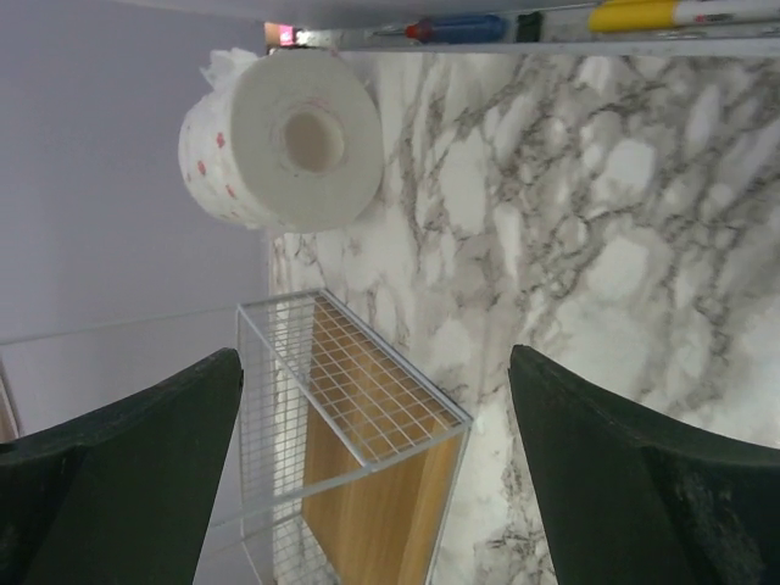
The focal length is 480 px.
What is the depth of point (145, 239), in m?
0.472
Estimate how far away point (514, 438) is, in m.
0.282
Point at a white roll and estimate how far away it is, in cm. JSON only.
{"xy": [280, 146], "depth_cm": 29.0}
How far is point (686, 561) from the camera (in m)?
0.063
